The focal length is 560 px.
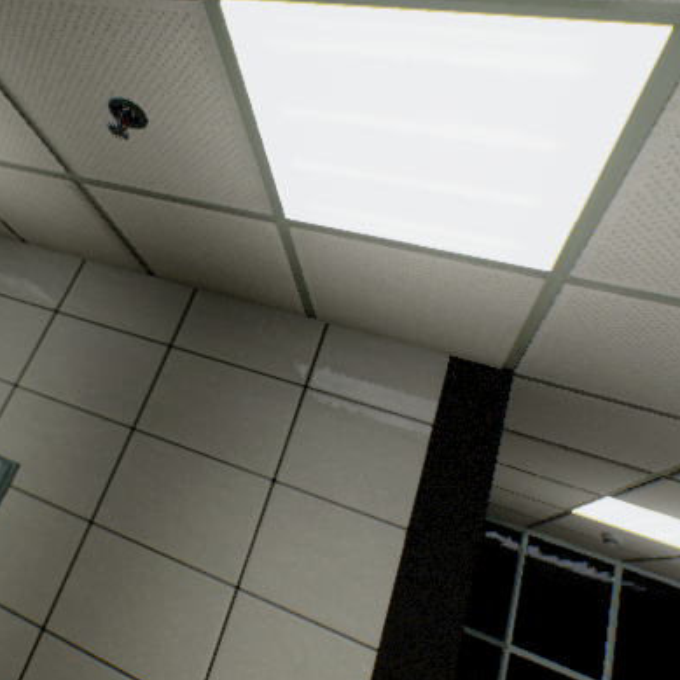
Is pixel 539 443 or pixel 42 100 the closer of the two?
pixel 42 100

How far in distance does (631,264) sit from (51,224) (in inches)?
110

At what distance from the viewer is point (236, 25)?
130cm

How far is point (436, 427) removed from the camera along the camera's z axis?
281 centimetres

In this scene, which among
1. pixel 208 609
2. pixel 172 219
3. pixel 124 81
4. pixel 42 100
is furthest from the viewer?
pixel 208 609

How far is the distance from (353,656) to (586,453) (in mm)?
1992

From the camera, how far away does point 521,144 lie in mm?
1440

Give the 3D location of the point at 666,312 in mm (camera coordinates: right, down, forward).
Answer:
(1043, -106, 1986)

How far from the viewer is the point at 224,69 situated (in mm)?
1466

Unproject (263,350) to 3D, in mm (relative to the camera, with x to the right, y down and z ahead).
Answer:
(-430, 48, 3038)

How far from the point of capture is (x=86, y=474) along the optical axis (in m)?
2.86

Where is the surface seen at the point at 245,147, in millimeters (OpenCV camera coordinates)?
(-314, -638, 1765)

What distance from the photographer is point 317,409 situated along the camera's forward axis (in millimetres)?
2900

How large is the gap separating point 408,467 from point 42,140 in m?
2.19

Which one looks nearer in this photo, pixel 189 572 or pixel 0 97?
pixel 0 97

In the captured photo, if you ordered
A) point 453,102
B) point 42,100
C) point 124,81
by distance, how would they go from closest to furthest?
point 453,102 → point 124,81 → point 42,100

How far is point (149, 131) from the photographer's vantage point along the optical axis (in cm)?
183

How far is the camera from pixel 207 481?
281cm

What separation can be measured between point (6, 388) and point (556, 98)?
3.13 m

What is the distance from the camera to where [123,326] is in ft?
10.4

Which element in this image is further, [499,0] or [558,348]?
[558,348]

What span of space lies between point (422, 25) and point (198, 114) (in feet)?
2.60

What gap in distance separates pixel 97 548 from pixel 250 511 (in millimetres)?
786
